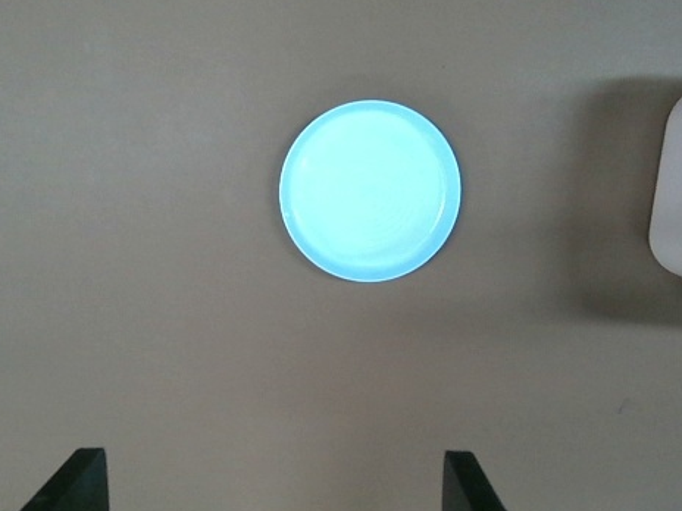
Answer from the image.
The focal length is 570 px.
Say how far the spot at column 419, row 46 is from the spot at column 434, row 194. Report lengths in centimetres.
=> 15.1
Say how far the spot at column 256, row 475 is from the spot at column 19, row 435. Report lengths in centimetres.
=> 28.2
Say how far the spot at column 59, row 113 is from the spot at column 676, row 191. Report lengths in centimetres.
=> 62.4
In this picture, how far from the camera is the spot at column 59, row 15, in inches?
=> 22.6
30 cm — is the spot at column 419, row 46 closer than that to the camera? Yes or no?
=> no
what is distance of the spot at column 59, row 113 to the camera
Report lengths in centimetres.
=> 58.9
